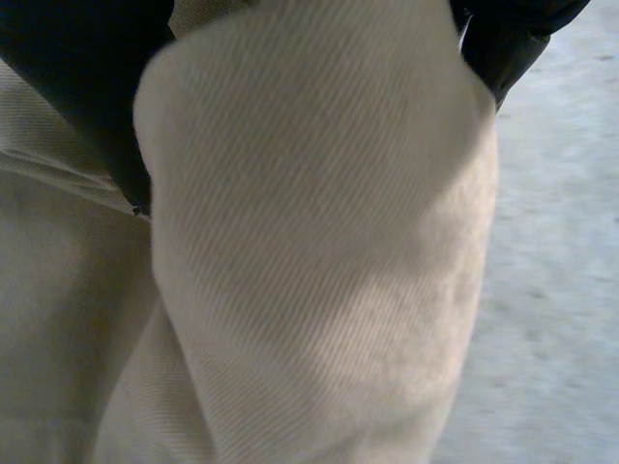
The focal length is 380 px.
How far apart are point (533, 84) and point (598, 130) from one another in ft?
0.389

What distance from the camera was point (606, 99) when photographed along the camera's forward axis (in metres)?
0.591

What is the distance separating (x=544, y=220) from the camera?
0.532 metres

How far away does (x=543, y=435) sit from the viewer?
17.31 inches

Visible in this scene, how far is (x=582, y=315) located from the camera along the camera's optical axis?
1.599ft

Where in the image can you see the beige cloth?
(309,252)

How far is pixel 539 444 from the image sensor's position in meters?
0.437

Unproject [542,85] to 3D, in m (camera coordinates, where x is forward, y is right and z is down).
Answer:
(0.595, 0.372, -0.226)

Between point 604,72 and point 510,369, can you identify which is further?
point 604,72

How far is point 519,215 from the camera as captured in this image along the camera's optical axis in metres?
0.535

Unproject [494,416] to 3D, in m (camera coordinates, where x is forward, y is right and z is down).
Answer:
(0.447, 0.223, 0.222)

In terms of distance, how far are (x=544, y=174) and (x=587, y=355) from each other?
252 mm

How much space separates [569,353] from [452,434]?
18.2 centimetres

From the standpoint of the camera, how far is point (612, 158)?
56.1 cm

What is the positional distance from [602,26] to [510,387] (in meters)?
0.601

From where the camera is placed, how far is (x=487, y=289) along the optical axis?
1.636 feet

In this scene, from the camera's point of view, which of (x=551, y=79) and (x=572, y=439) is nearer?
(x=572, y=439)
